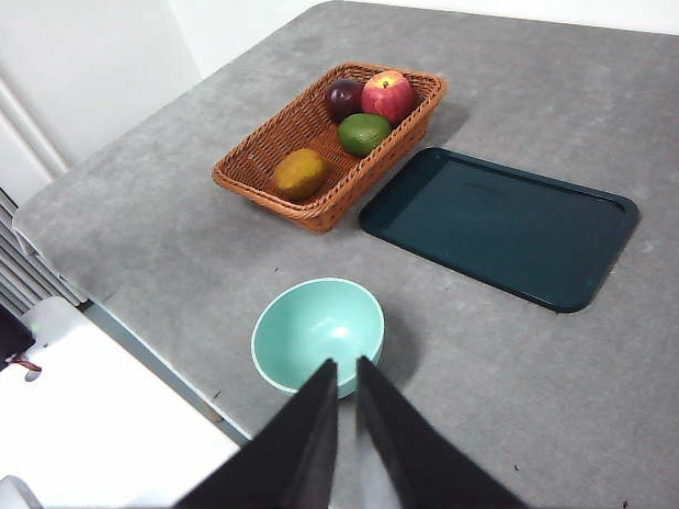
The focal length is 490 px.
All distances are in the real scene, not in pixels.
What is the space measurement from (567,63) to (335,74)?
13.24 inches

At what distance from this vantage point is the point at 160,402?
49.1 cm

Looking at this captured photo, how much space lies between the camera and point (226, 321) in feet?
1.76

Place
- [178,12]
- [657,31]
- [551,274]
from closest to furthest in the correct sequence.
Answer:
[551,274] → [657,31] → [178,12]

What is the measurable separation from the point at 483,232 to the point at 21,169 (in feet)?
4.42

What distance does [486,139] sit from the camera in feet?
2.11

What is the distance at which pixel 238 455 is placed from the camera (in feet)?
0.26

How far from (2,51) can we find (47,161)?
11.90 inches

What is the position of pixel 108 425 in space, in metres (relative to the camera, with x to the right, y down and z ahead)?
(-0.224, 0.166, 0.485)

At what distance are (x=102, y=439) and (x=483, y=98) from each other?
2.071 ft

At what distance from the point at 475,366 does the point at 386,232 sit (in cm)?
19.4

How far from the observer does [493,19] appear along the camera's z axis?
853 mm

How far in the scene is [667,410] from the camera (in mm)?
377

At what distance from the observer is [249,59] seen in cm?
96.9

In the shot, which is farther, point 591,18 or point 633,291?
point 591,18

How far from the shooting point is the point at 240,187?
593mm

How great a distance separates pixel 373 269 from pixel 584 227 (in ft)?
0.72

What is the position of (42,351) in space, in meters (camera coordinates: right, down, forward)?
(-0.336, 0.110, 0.566)

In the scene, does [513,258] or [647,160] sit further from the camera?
[647,160]

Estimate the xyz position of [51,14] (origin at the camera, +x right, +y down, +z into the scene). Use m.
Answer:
(-0.748, -0.622, 1.292)

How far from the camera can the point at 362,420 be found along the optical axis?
106mm

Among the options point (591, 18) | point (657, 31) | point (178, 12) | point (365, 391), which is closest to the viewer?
point (365, 391)

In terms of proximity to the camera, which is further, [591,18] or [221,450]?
[591,18]
